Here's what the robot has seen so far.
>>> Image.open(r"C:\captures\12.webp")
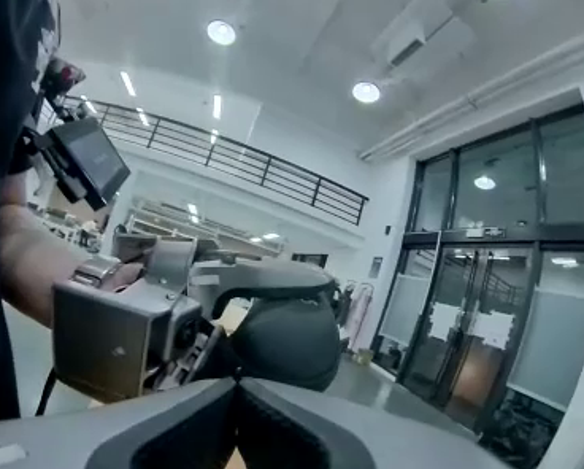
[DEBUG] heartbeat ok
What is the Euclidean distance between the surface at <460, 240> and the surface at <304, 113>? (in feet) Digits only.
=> 14.3
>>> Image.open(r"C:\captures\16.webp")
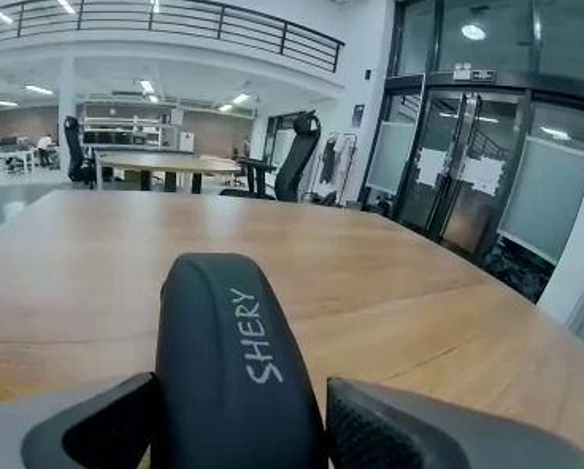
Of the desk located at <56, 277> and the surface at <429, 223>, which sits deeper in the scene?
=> surface at <429, 223>
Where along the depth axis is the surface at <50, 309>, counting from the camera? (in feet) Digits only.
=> 0.4
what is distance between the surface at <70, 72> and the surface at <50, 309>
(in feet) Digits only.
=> 17.0
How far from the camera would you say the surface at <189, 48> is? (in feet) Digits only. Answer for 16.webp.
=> 11.4
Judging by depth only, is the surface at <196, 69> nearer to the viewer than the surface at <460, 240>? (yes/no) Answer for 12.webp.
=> no
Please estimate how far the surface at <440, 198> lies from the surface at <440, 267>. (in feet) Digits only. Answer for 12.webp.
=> 4.6
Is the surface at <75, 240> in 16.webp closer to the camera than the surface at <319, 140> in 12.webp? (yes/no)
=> yes
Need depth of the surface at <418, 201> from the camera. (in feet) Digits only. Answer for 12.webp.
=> 16.3
